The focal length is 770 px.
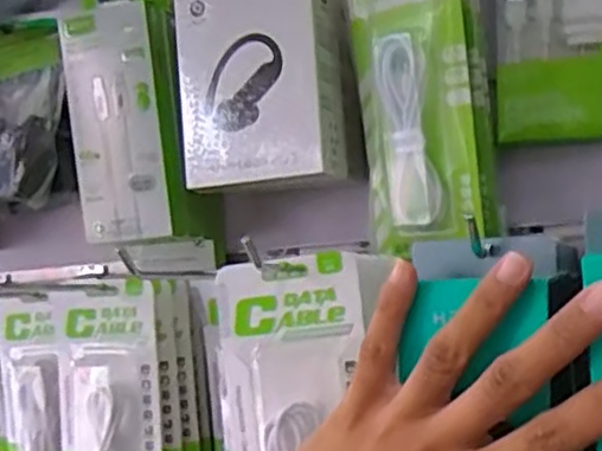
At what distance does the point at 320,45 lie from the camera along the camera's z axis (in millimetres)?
473

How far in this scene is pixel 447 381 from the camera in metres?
0.316

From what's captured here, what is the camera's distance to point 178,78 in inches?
20.12

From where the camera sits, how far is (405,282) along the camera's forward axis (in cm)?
33.6

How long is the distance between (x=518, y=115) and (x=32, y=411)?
0.405 m

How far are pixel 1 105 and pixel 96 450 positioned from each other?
0.869ft

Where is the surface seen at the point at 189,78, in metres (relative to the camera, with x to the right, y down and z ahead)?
(-0.071, -0.093, 0.503)

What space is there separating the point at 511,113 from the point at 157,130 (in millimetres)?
230

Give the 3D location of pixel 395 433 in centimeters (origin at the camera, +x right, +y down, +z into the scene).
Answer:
(3.9, 8.8, 31.6)

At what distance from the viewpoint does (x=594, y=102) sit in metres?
0.468

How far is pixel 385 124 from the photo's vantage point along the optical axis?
0.470 meters

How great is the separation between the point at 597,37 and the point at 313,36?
0.586ft

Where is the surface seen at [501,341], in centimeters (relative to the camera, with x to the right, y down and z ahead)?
(8.5, 4.9, 31.8)

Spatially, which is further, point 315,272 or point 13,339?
point 13,339

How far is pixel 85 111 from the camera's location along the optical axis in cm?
53.0

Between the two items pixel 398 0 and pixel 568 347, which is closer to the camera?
pixel 568 347

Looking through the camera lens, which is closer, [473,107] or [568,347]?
[568,347]

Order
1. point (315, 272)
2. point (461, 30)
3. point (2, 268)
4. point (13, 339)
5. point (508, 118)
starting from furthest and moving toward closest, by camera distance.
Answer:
point (2, 268)
point (13, 339)
point (508, 118)
point (461, 30)
point (315, 272)

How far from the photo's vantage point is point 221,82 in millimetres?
494

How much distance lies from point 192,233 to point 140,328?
7.4 centimetres

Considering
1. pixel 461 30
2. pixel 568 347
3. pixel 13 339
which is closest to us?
pixel 568 347

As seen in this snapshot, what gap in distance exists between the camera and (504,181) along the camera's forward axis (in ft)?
1.666

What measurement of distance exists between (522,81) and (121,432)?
0.342 meters
